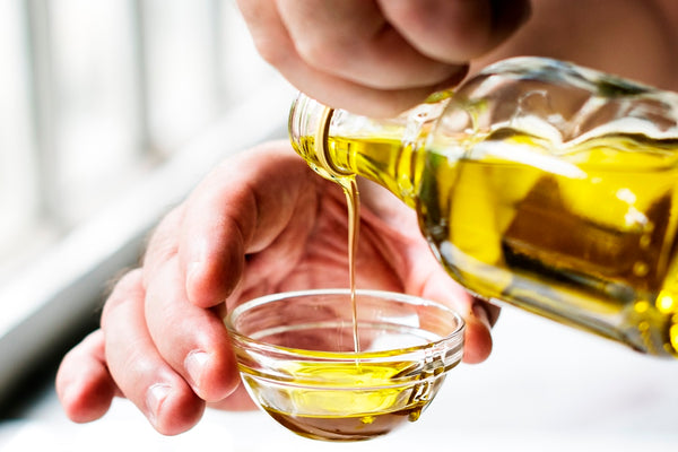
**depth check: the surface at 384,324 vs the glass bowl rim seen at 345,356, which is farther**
Looks like the surface at 384,324.

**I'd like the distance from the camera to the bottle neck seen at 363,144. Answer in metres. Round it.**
0.49 metres, roughly.

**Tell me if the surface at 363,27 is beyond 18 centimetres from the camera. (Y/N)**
Y

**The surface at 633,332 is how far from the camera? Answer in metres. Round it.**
0.45 metres or so.

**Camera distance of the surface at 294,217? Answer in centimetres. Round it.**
I'd say 61 centimetres.

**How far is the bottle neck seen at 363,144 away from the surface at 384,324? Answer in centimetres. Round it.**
10 centimetres

